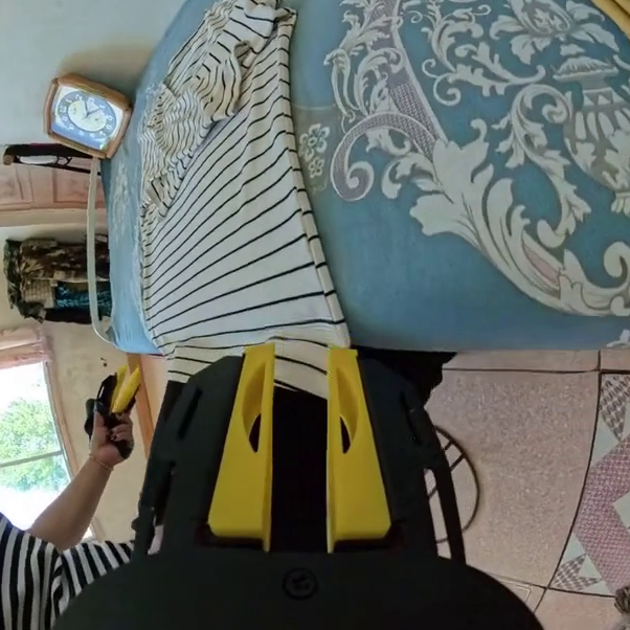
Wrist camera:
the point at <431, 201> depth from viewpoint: 199 mm
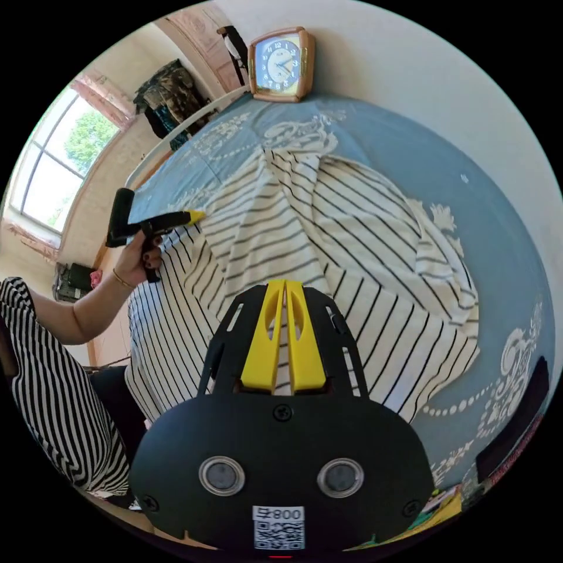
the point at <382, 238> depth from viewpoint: 238 mm
